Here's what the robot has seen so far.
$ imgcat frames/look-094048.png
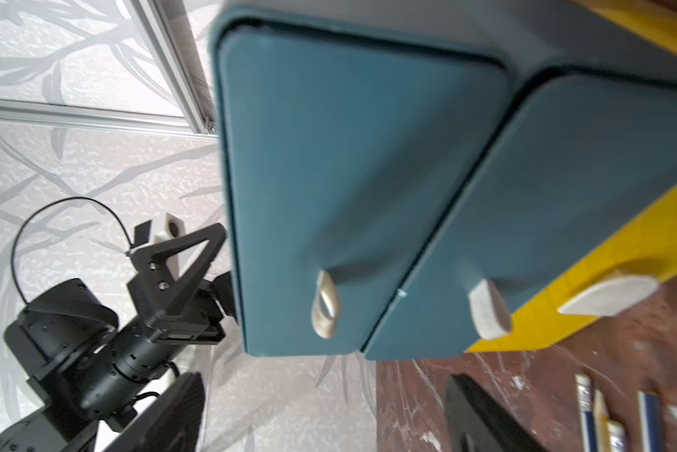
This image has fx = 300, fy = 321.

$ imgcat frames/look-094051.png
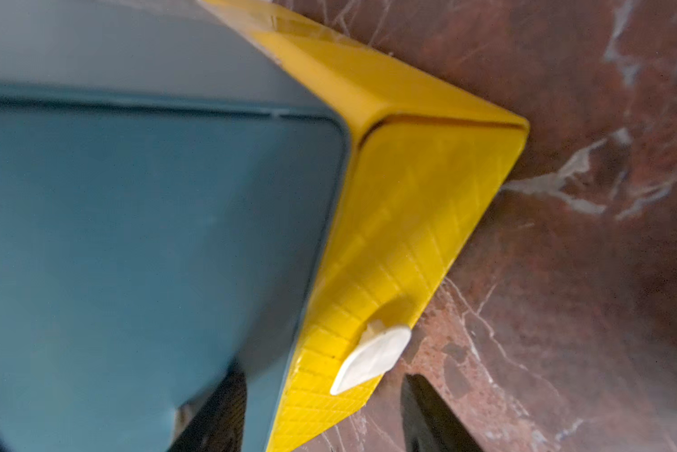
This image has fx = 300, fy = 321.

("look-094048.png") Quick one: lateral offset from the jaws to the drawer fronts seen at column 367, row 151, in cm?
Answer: Right: 1.2 centimeters.
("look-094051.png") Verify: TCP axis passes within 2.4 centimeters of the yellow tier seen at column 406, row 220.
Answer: Nope.
